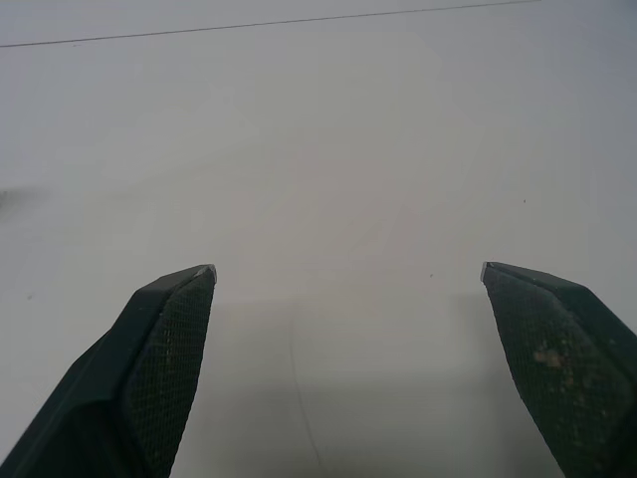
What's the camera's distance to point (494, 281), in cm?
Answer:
about 9.6 centimeters
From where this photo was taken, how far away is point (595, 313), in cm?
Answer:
about 6.7 centimeters
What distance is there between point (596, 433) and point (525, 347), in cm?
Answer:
about 2.1 centimeters
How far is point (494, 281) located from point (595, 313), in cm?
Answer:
about 2.9 centimeters
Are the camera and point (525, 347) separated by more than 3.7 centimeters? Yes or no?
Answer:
yes
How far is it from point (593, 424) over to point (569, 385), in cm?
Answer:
about 0.7 centimeters
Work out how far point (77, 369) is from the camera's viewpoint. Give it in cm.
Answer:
about 6.0 centimeters
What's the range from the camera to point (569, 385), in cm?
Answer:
about 6.7 centimeters
